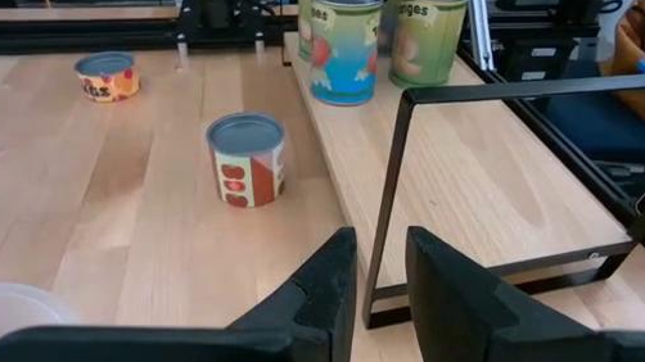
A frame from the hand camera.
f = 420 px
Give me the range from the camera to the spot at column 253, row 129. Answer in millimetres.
364 mm
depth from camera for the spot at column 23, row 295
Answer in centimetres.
23.9 cm
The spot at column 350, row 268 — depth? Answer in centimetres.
8.1 cm
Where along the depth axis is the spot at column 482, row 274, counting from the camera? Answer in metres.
0.076 m
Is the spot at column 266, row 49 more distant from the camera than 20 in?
yes
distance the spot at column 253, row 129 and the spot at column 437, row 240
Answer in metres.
0.288 m
